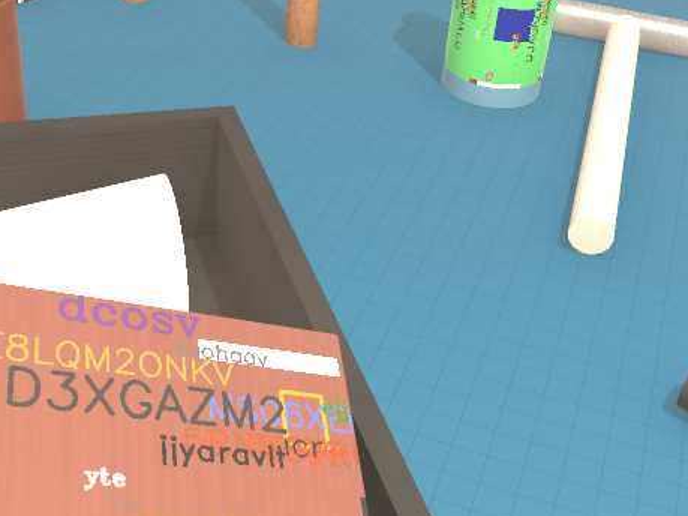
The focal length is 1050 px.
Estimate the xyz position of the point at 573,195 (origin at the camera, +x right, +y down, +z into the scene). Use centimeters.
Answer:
(13.9, -3.8, 63.3)

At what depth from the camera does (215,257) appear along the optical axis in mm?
547

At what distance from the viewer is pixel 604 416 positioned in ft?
1.569

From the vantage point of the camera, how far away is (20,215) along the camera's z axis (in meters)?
0.441

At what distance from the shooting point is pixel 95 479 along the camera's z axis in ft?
0.926

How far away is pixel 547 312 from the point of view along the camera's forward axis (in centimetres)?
53.7

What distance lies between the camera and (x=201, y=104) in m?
0.688

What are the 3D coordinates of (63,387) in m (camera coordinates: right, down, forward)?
(-0.078, 0.036, 0.294)

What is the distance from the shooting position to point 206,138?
1.728 feet

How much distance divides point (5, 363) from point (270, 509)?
0.085m

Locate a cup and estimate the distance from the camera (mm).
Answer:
[89, 245], 433 mm

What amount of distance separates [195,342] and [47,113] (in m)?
0.384

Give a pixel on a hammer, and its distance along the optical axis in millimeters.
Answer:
(612, 105), 680 millimeters

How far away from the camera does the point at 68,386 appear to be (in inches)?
11.61
